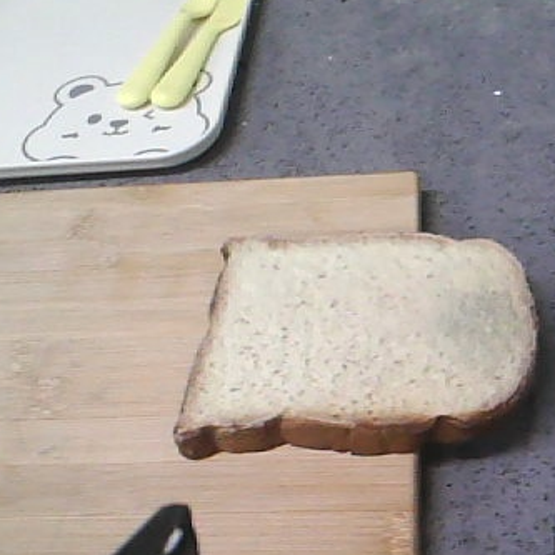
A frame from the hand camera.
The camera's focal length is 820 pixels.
Q: What's the depth of the bread in this frame?
A: 0.326 meters.
Q: Judging by the image, how wide do you think the bread is?
A: 0.134 meters.
